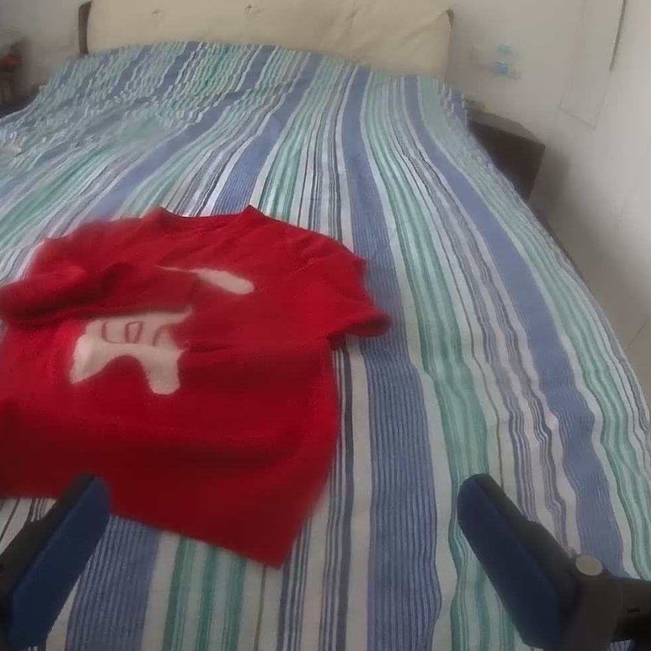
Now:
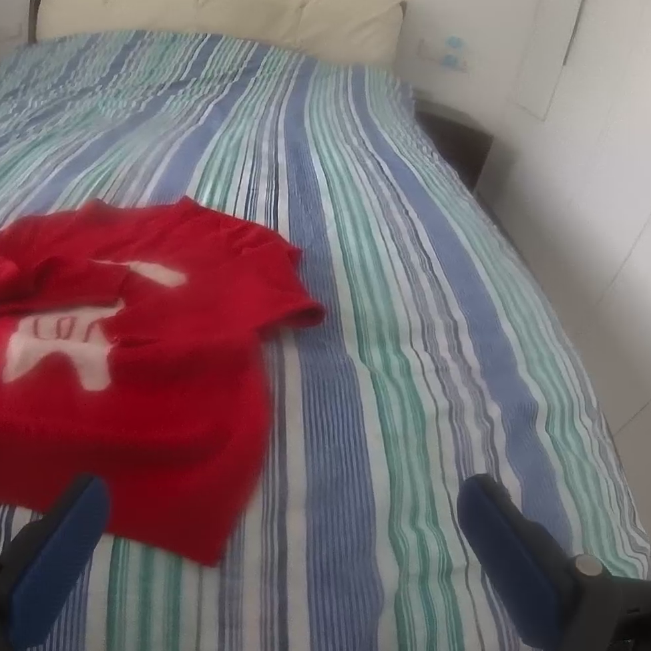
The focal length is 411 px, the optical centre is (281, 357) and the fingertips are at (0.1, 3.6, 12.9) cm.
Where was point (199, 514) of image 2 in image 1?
[266, 515]
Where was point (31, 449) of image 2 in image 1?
[98, 447]
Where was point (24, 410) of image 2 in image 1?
[92, 410]
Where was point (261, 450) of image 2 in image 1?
[329, 455]
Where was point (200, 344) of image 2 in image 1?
[270, 351]
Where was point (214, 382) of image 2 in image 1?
[283, 387]
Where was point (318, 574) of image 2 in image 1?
[379, 578]
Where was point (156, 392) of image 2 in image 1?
[226, 396]
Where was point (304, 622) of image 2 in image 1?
[362, 625]
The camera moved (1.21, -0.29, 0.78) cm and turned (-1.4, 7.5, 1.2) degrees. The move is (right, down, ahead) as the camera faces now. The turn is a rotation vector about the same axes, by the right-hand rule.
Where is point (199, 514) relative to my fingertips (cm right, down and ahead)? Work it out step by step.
Same point in image 1: (266, 515)
Lens distortion: too large to triangulate
Depth ≈ 26.5 cm
Right of the camera ≈ -5.6 cm
Down from the camera ≈ 10.8 cm
Offset = (right, down, depth) - fingertips = (-5.6, 10.8, 26.5) - (0.1, 3.6, 12.9) = (-5.7, 7.2, 13.6) cm
Between the fingers? no
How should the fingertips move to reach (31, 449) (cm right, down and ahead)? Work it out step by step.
Same point in image 1: (98, 447)
Lens distortion: too large to triangulate
Depth ≈ 26.9 cm
Right of the camera ≈ -19.3 cm
Down from the camera ≈ 7.1 cm
Offset = (right, down, depth) - fingertips = (-19.3, 7.1, 26.9) - (0.1, 3.6, 12.9) = (-19.4, 3.5, 14.0) cm
Between the fingers? no
